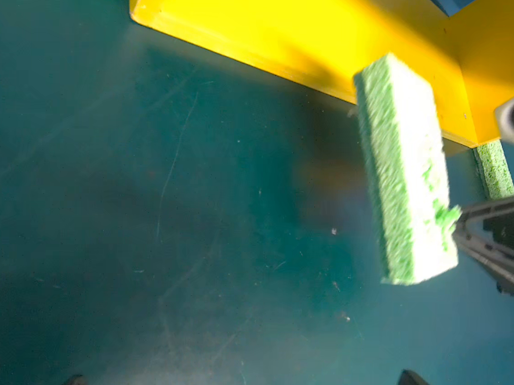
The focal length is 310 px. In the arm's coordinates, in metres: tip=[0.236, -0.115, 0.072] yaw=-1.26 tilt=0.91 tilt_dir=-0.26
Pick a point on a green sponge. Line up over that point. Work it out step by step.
Green sponge: pixel (401, 134)
Where the gripper would land: (162, 349)
Error right in the image ≈ 0.098 m
Error up in the image ≈ 0.101 m
Image right, in the arm's axes = (cos(yaw), sin(yaw)) = (cos(-1.26), sin(-1.26)) = (0.306, -0.952)
Image up, in the arm's axes = (-sin(yaw), cos(yaw)) = (0.952, 0.306)
Move = error right × image right + error up × image up = 0.098 × (0.306, -0.952) + 0.101 × (0.952, 0.306) = (0.126, -0.062) m
Goal = tip + move = (0.236, -0.115) + (0.126, -0.062) = (0.362, -0.177) m
Distance to move = √(0.126² + (-0.062)²) = 0.140 m
Already lined up (within 0.02 m)? 0.140 ≥ 0.02, so no
